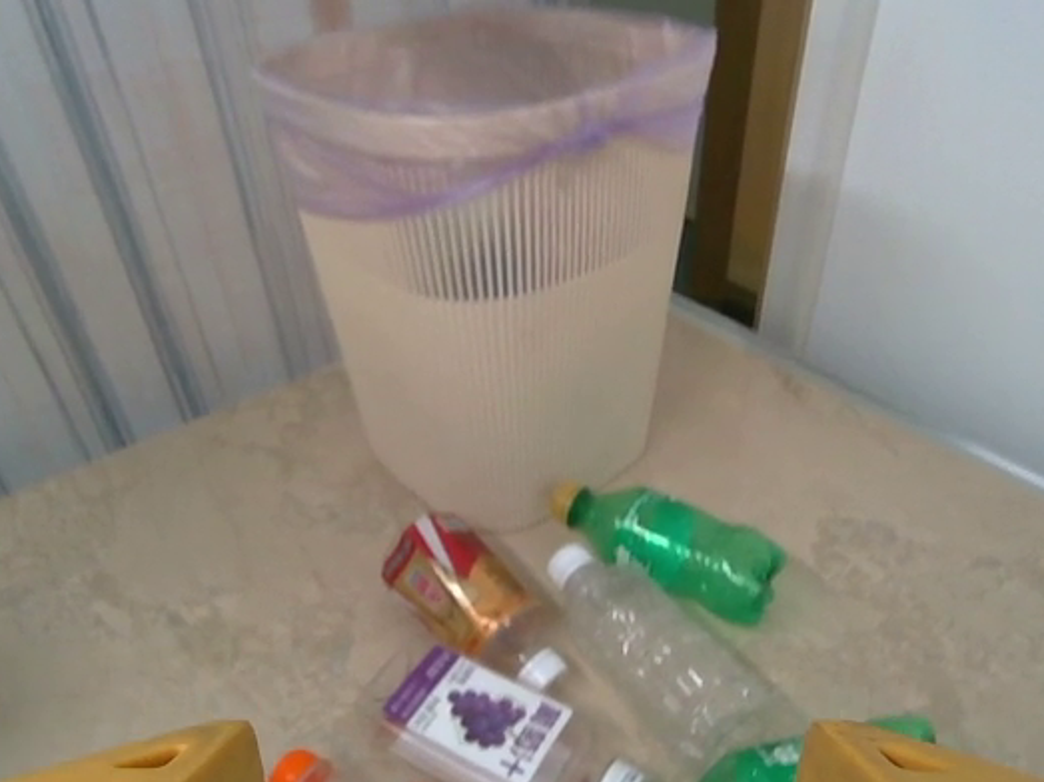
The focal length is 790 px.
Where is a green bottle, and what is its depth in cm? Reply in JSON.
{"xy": [713, 563], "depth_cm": 49.7}
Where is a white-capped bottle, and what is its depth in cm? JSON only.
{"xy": [691, 689], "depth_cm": 41.5}
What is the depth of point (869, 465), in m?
0.632
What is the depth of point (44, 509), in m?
0.636
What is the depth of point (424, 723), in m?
0.423
